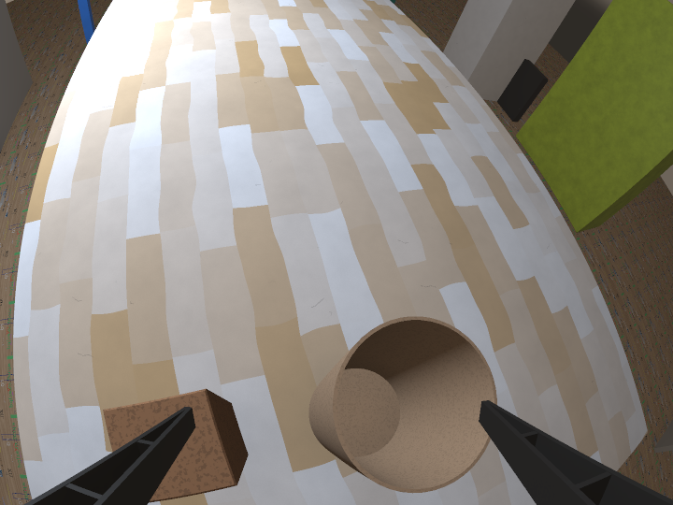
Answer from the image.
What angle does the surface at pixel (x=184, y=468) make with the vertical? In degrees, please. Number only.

90

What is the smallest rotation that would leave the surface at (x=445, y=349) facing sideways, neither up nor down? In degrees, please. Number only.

2

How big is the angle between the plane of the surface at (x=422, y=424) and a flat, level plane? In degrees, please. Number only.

87

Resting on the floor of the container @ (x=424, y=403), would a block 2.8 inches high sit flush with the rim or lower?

yes

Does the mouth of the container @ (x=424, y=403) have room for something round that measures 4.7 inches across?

no

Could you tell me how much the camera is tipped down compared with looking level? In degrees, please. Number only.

59

